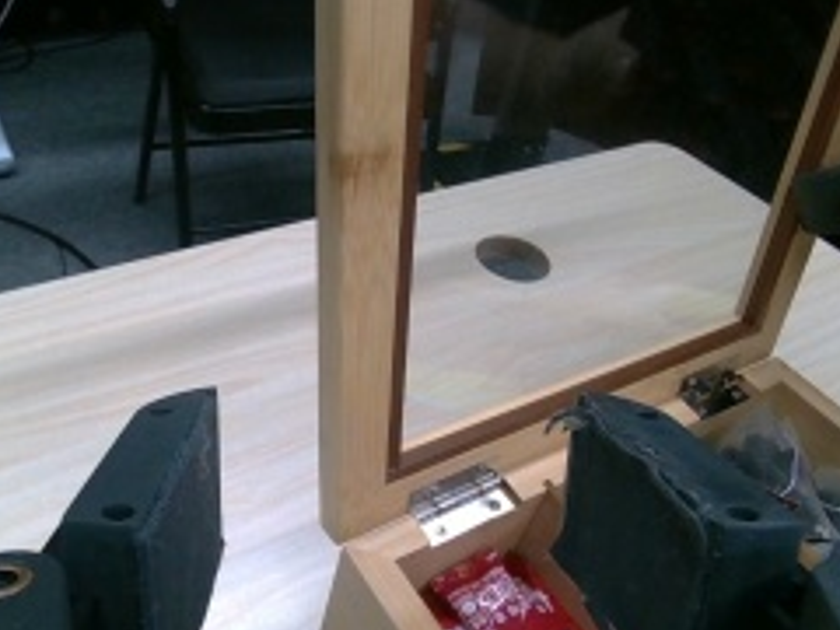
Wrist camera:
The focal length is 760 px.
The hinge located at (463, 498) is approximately 1.9 cm in width.
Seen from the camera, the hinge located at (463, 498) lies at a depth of 25.9 cm.
